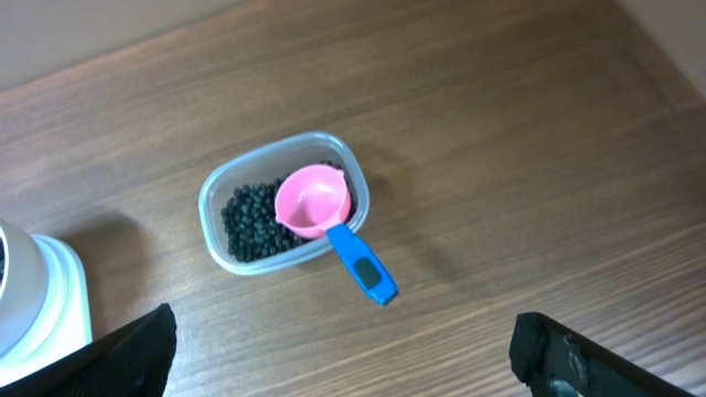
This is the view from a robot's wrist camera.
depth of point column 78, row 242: 43 centimeters
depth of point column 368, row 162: 42 centimeters
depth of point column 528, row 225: 38 centimeters
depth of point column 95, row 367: 7 centimeters
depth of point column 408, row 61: 47 centimeters
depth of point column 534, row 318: 9 centimeters
